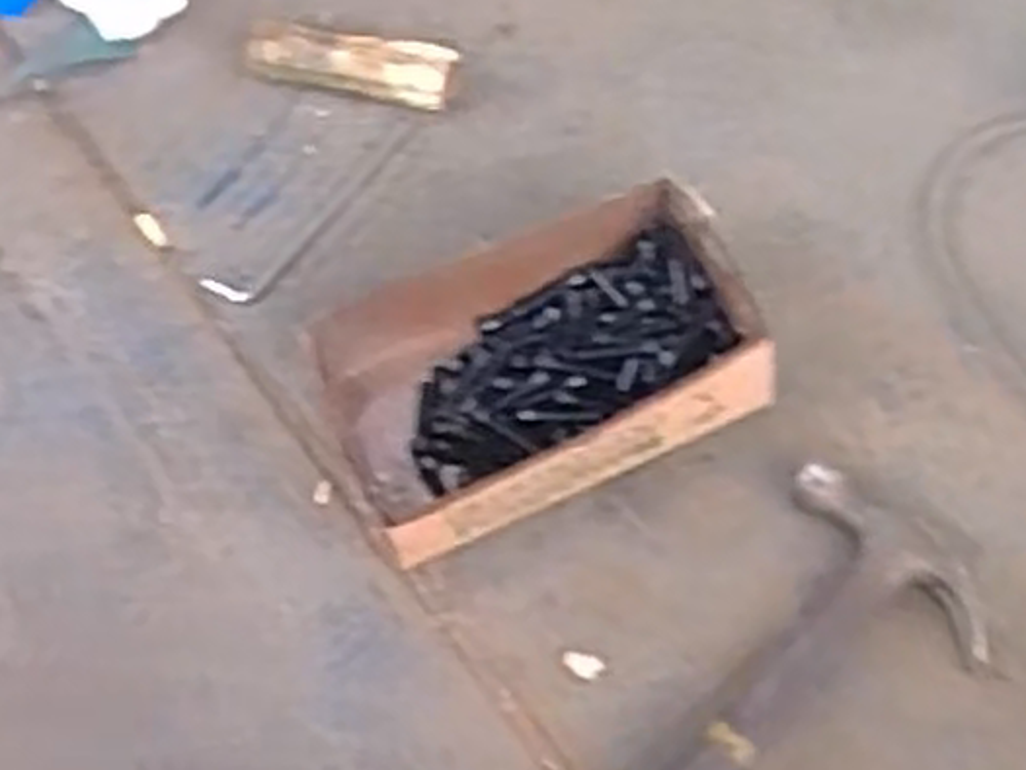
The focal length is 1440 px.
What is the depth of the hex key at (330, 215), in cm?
94.5
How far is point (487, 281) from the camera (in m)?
0.785
